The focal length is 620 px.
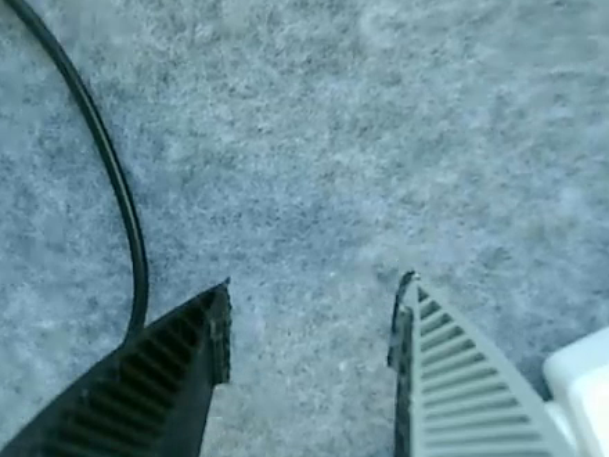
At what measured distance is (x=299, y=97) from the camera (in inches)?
5.53

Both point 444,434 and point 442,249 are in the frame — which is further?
point 442,249

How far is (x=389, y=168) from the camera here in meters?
0.141

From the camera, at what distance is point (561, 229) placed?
0.459 ft

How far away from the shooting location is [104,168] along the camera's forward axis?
0.472 ft

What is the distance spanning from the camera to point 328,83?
0.140 metres

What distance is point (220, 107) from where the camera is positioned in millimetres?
142

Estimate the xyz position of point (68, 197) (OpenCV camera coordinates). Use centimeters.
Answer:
(-5.6, -0.7, 14.5)

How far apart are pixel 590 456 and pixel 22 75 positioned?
147mm

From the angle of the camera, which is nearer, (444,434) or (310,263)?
(444,434)

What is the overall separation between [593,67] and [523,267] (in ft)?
0.147

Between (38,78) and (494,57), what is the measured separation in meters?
0.103

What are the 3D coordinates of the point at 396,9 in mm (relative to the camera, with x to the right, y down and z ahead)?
(20, -48, 138)

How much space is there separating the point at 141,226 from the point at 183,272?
14mm

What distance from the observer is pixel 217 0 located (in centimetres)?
14.0

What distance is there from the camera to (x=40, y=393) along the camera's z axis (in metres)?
0.149
